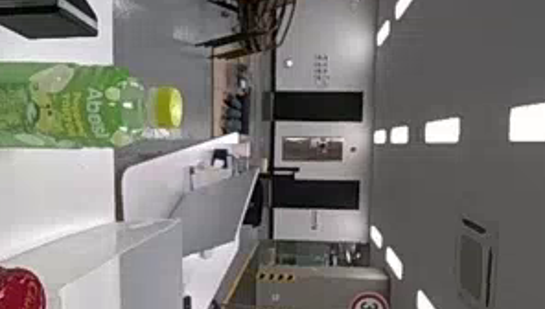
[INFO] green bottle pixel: [48, 105]
